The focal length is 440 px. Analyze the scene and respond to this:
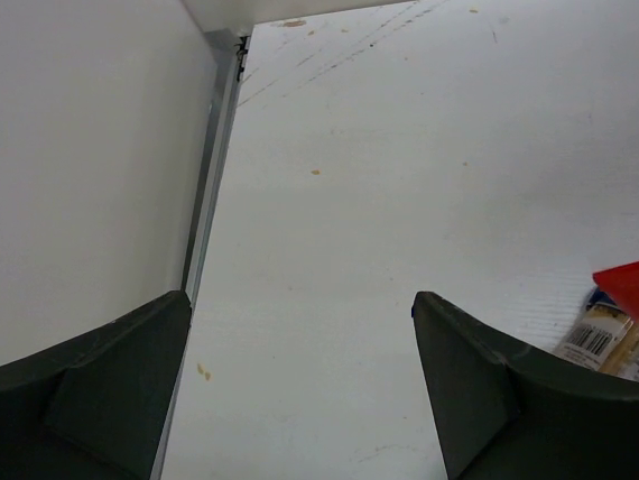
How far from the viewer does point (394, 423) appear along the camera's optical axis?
1.172 ft

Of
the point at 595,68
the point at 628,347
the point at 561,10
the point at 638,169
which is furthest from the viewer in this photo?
the point at 561,10

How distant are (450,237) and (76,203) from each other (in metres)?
0.334

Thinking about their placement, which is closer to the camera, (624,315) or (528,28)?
(624,315)

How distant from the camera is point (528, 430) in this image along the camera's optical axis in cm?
7.0

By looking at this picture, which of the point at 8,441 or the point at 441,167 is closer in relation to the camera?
the point at 8,441

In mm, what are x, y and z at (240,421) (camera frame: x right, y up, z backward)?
(-72, -165, -394)

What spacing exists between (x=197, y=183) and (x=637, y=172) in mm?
472

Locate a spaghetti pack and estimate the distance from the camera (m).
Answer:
(605, 342), 0.306 m

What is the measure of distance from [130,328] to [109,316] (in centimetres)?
35.2

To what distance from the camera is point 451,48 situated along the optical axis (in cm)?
47.5

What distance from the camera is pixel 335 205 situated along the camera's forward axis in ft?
1.463

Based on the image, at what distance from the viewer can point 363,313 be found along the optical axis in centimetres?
39.8

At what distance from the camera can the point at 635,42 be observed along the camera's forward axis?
418mm

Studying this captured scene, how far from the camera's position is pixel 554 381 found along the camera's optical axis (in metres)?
0.071

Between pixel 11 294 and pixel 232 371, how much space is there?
0.191 m

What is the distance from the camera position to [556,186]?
38.9 cm

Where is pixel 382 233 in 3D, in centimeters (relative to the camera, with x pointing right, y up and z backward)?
(6.1, 0.6, -42.0)
